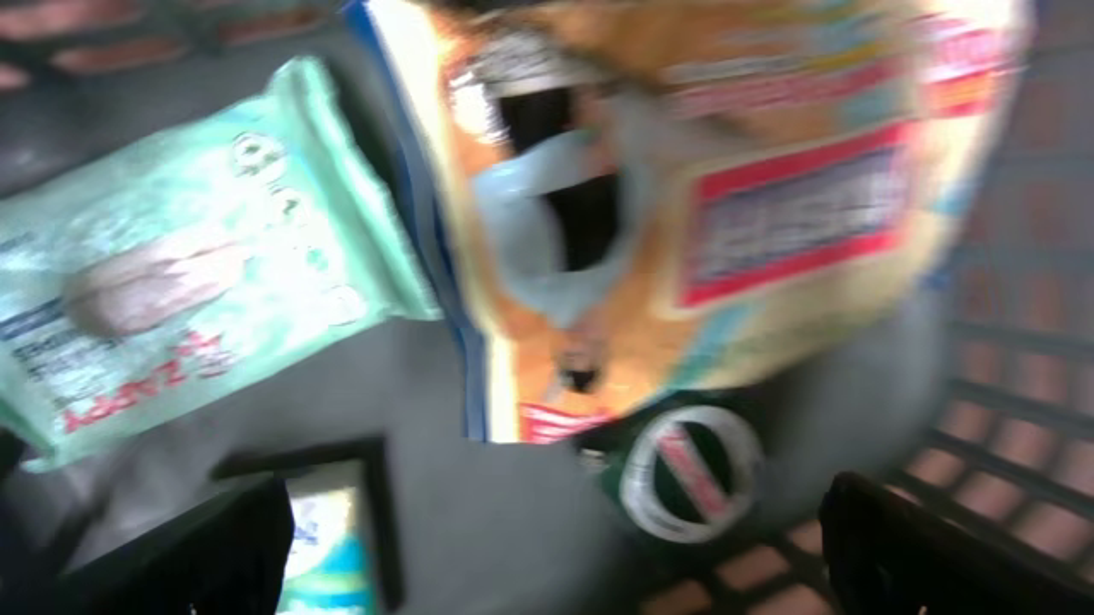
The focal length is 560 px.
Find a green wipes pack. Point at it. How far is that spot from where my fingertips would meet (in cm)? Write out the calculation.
Where the fingertips would meet: at (545, 505), depth ≈ 9.5 cm
Green wipes pack: at (207, 255), depth ≈ 15.0 cm
Forward = object depth − fingertip depth = 15.0 − 9.5 = 5.5 cm
Right of the fingertips ≈ -9.3 cm
Down from the fingertips ≈ -4.8 cm
Distance = √(forward² + right² + down²) = √(5.5² + (-9.3)² + (-4.8)²) = 11.8 cm
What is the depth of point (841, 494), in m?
0.09
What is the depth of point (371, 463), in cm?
20.1
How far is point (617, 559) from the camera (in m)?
0.23
